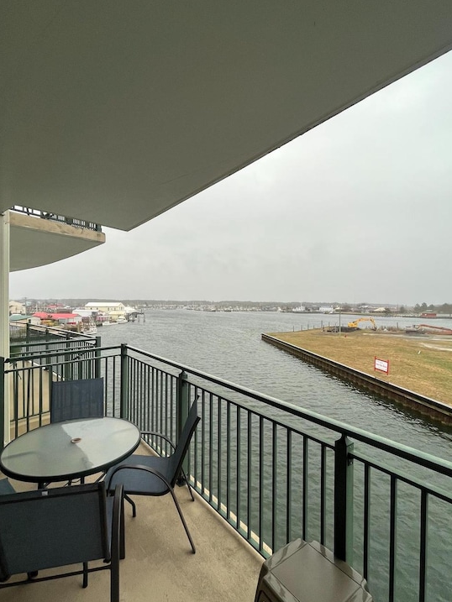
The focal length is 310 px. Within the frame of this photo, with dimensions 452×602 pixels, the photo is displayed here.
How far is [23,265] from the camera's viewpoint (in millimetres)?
7089

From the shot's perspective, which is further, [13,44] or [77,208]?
[77,208]

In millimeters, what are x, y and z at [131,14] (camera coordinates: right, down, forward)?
(-336, -1007, 1098)

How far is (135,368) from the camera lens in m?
3.52

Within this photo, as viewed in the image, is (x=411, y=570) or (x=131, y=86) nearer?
(x=131, y=86)

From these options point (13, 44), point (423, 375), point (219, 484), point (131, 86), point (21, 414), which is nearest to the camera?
point (13, 44)

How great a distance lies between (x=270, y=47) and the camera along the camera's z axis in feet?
4.13

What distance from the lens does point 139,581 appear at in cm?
166

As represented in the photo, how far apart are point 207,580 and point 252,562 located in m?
0.30

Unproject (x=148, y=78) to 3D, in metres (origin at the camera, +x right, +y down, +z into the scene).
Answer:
(-0.35, -1.00, 1.40)

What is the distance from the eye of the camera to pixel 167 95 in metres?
1.51

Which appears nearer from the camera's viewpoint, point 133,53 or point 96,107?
point 133,53

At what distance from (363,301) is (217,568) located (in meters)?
23.8

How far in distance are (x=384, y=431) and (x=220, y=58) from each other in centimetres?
1502

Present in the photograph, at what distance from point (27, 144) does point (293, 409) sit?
2.25 m

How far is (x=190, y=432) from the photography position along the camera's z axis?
196 cm

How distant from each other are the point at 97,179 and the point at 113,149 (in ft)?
1.67

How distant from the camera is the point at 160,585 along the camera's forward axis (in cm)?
164

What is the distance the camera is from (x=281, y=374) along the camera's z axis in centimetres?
1950

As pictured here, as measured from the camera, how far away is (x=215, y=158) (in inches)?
85.5

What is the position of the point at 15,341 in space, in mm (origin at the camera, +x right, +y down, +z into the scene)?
(-4949, 961, 6967)

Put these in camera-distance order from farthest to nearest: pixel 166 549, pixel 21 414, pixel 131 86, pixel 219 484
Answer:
pixel 21 414 → pixel 219 484 → pixel 166 549 → pixel 131 86

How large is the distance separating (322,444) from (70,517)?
1200 mm
